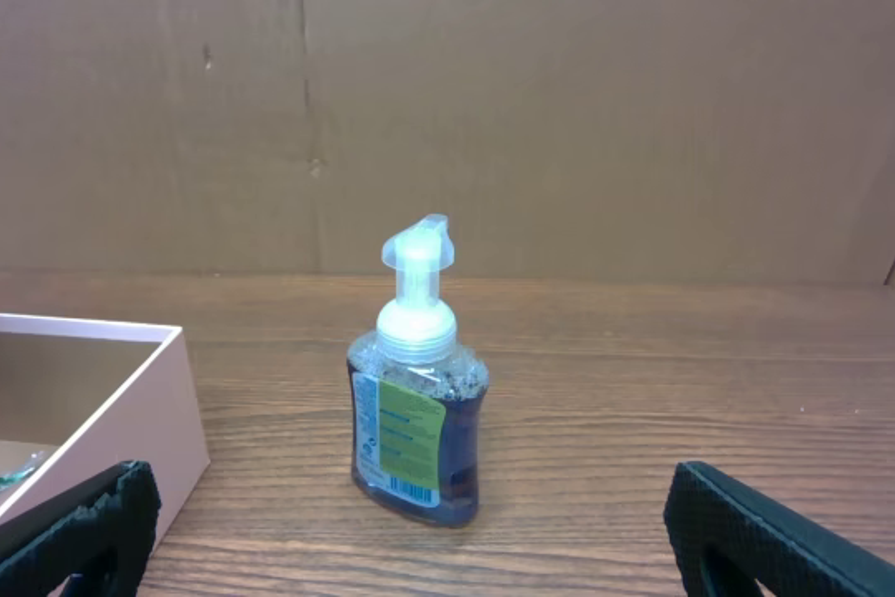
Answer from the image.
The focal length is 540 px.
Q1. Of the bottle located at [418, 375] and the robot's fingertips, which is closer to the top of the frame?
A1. the bottle located at [418, 375]

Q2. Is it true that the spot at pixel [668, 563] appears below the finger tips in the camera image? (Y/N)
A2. Y

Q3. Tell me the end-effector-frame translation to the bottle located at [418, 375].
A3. right 0.006 m, down 0.080 m and forward 0.163 m

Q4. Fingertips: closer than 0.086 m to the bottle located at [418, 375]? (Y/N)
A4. N

